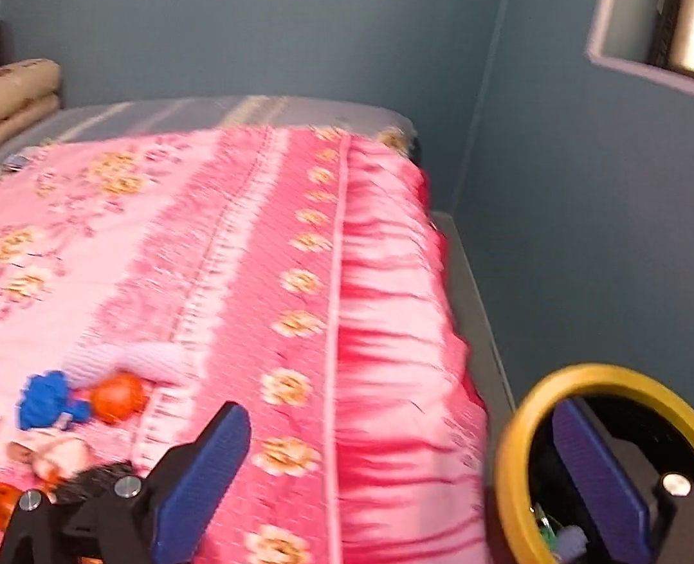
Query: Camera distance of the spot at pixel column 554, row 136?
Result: About 34.7 in
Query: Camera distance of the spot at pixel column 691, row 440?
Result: About 10.7 in
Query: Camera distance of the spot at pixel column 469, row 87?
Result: About 58.9 in
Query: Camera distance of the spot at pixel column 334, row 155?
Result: About 33.7 in
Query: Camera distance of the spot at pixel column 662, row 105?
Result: About 18.4 in
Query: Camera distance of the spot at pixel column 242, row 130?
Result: About 36.3 in
